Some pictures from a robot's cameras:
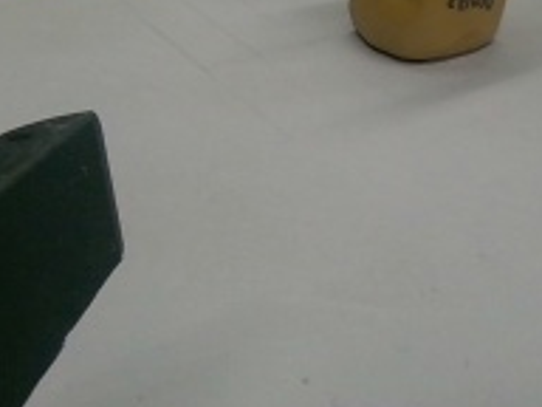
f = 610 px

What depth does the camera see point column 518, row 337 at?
6.6 in
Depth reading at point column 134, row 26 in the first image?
13.4 in
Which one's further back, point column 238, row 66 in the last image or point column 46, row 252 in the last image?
Point column 238, row 66 in the last image
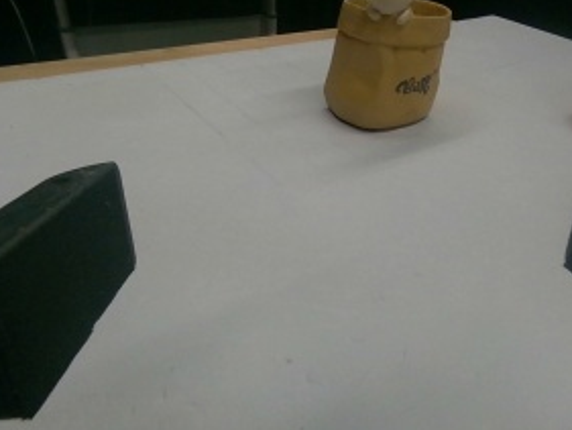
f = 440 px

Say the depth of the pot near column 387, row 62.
11.1 in
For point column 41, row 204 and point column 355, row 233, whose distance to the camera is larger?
Point column 355, row 233
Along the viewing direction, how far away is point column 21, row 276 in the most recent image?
2.4 in
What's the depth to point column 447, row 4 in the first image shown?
11.2 in
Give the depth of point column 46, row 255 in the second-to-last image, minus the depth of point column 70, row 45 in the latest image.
-56.5 in
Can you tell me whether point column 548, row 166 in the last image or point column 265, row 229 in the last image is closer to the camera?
Point column 265, row 229 in the last image
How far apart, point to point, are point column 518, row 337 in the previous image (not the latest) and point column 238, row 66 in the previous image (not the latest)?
7.5 in
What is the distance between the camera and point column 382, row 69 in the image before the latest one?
11.8 in
